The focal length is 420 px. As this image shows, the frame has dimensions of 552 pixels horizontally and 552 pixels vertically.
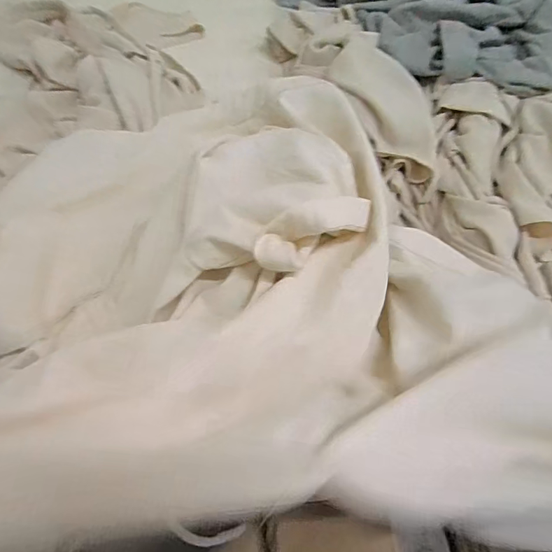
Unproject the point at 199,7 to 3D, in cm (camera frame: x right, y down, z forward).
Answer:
(-13.6, -46.0, 75.6)

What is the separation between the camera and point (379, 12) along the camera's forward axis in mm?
636

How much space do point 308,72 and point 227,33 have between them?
21.0 centimetres

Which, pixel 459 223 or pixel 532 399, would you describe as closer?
pixel 532 399

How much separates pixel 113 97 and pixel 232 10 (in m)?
0.378

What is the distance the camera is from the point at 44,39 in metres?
0.587

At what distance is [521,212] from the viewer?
1.497 feet

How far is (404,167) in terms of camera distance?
513 millimetres

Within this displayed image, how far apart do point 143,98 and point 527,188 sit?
1.468 ft

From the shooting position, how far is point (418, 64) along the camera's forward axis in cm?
57.3

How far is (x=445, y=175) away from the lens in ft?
1.666

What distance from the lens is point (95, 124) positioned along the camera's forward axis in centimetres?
50.1

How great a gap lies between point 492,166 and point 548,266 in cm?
13.5

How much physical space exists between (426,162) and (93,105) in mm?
403

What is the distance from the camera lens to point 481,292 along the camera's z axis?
36.6 centimetres

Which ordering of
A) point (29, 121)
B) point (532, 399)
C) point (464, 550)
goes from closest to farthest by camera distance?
point (532, 399) < point (29, 121) < point (464, 550)

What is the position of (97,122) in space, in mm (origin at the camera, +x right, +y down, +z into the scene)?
(-213, -179, 502)

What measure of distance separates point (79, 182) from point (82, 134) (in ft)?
0.256

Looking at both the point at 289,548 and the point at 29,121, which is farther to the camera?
the point at 29,121

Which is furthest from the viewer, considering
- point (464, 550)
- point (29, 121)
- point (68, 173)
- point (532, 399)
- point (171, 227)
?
point (464, 550)

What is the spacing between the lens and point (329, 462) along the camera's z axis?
173mm

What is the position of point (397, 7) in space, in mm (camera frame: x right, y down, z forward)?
(170, -379, 635)
